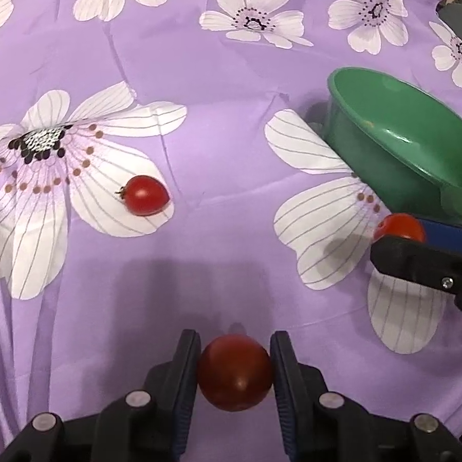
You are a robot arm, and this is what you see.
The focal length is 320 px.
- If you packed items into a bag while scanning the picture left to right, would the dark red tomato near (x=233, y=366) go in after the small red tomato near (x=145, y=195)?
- Yes
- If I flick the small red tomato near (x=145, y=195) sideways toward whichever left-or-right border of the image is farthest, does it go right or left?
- Right
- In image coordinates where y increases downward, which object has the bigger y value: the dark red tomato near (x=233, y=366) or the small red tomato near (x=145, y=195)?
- The dark red tomato
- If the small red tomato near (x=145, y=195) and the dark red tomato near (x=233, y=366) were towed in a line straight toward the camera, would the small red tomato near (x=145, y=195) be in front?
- No
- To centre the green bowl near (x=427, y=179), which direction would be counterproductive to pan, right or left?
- Left
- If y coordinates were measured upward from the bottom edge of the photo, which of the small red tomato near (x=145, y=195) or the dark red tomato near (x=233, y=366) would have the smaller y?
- The dark red tomato
